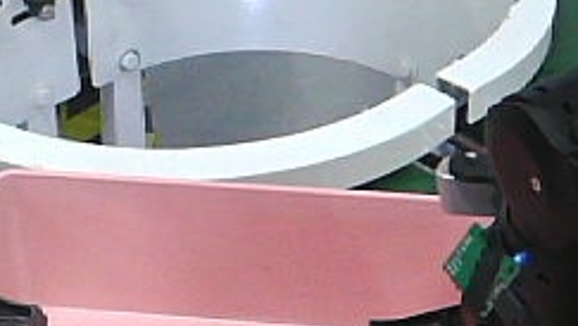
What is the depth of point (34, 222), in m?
0.728
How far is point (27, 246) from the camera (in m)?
0.736
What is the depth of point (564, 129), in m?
0.417
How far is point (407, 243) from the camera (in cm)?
70.6
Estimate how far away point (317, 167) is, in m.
0.843
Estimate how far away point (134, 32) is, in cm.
137.8
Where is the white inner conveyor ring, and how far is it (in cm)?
(174, 27), 140.2 cm
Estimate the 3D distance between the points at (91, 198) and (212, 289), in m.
0.096
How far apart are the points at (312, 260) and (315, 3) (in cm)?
70.5
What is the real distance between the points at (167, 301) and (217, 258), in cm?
4.8
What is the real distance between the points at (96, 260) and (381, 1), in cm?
68.0
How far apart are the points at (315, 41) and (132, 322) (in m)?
0.715
